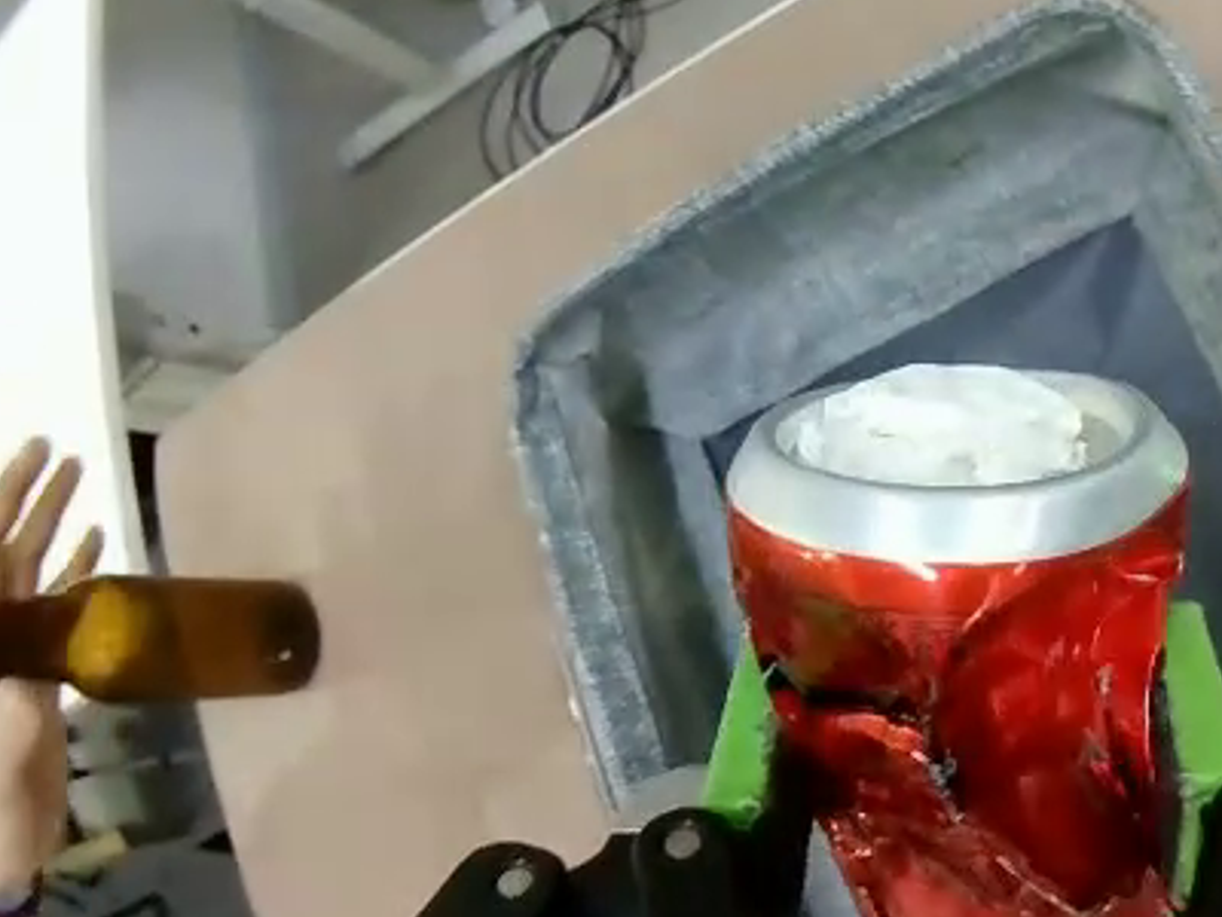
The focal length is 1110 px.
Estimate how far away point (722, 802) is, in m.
0.11
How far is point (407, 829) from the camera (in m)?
0.43
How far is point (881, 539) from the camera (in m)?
0.10
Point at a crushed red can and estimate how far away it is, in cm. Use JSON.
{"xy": [954, 640], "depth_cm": 10.3}
